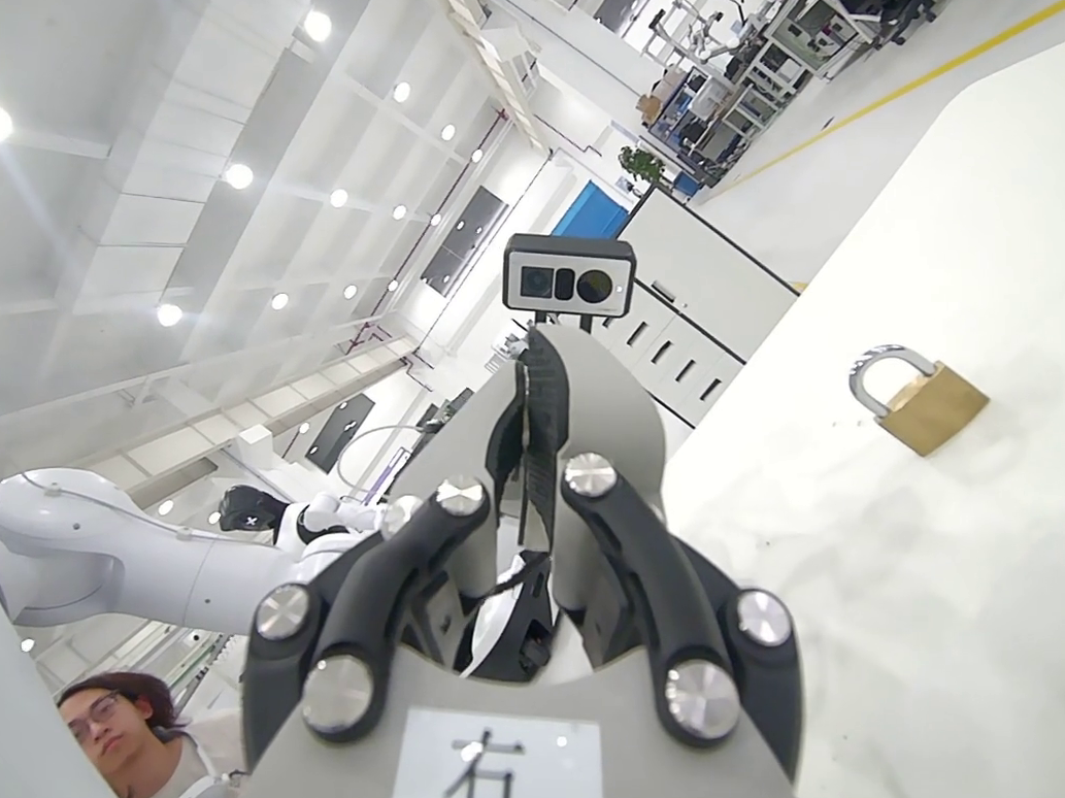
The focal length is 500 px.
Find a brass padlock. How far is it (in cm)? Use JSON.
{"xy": [933, 405], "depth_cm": 25.2}
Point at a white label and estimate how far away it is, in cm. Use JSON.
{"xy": [474, 775], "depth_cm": 5.5}
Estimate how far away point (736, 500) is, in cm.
40.8
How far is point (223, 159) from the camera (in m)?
4.12
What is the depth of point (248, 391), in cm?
617.0
